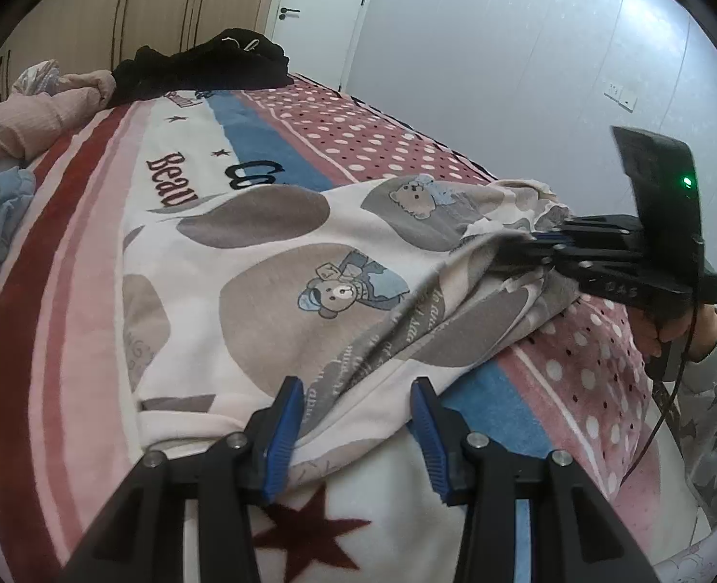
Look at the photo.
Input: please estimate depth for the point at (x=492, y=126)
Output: Approximately 55.7 inches.
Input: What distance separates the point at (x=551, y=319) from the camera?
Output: 8.5 inches from the camera.
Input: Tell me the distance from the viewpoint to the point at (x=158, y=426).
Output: It's 3.4 inches away.
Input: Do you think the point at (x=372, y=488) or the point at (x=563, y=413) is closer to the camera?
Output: That would be the point at (x=372, y=488).
